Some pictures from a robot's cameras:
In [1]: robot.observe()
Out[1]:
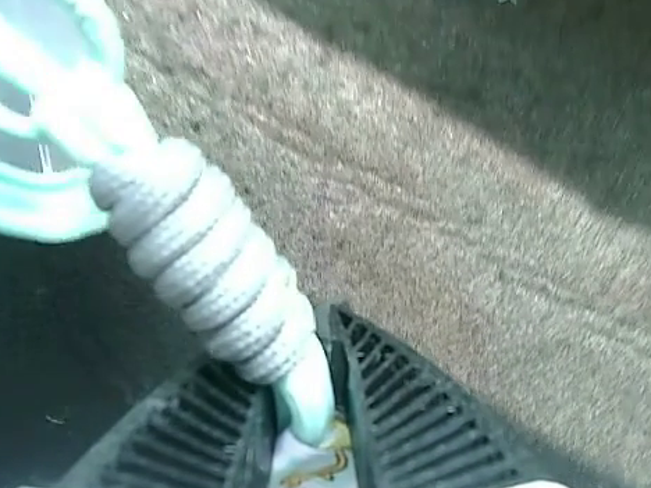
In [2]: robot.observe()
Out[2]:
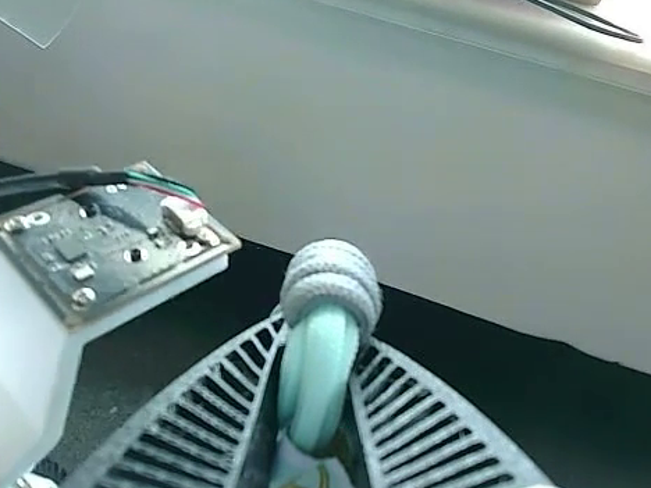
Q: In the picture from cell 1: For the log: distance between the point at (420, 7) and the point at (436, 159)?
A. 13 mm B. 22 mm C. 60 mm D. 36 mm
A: C
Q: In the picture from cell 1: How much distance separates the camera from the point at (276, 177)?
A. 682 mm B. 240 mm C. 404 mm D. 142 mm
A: B
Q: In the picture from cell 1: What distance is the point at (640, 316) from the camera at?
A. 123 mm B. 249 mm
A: B
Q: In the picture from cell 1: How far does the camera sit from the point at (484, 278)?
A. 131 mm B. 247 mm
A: B
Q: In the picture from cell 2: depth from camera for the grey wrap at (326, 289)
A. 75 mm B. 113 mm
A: B
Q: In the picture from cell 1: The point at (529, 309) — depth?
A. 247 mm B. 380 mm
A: A
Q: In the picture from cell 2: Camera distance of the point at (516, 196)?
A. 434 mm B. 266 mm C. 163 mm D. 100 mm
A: A
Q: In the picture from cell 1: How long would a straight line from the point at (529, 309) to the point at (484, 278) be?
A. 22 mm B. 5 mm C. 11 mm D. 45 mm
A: A
